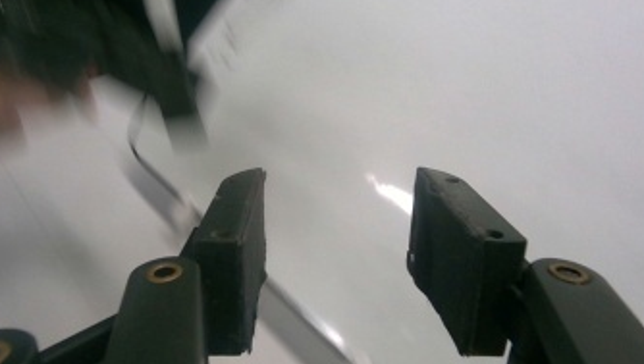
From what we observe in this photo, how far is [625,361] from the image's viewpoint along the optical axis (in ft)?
0.18

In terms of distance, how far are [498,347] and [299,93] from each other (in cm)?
25.4

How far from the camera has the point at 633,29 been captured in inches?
8.66

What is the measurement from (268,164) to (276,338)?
0.12 meters

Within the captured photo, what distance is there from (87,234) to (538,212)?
1.028ft

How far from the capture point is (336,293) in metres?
0.24

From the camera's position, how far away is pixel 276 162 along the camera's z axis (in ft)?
0.96

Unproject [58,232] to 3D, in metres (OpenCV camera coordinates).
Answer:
(-0.209, 0.040, 0.322)

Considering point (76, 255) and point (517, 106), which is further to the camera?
point (76, 255)

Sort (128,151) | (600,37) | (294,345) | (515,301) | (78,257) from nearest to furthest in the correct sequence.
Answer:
1. (515,301)
2. (600,37)
3. (294,345)
4. (78,257)
5. (128,151)

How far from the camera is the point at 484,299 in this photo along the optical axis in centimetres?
7.6

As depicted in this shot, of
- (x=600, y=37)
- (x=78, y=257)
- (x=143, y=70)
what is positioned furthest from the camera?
(x=78, y=257)

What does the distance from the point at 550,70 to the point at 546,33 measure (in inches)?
0.97

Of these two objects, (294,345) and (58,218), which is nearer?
(294,345)

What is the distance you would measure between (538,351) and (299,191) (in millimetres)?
213

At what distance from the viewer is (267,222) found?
27.6 cm

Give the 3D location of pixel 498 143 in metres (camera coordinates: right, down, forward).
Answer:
(0.095, -0.021, 0.230)

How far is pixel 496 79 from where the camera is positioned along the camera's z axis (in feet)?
0.80

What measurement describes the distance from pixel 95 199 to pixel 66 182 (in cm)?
4.2

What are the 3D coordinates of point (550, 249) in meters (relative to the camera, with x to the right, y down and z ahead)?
(0.107, 0.032, 0.201)

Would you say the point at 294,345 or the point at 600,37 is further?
the point at 294,345

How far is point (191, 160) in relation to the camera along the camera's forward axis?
33.0 centimetres

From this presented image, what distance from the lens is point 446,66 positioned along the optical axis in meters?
0.26
